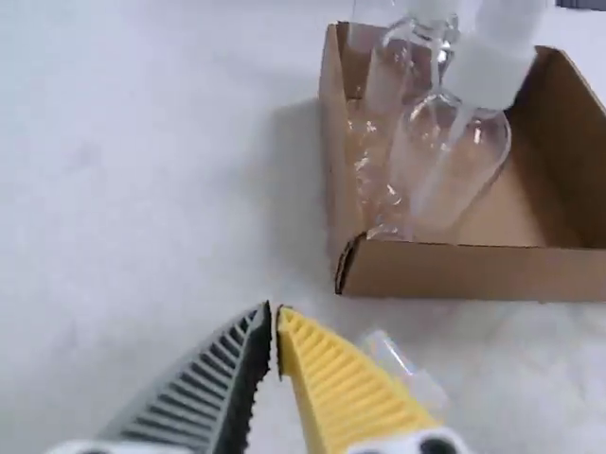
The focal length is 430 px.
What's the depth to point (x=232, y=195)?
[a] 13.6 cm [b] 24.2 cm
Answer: [b] 24.2 cm
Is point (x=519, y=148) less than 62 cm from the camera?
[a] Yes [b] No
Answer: [a] Yes
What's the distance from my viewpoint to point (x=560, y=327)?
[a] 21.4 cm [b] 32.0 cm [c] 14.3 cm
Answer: [a] 21.4 cm
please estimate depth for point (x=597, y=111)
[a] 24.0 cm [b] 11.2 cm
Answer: [a] 24.0 cm
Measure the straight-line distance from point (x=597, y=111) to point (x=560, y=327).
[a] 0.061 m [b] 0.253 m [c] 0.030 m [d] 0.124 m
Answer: [d] 0.124 m
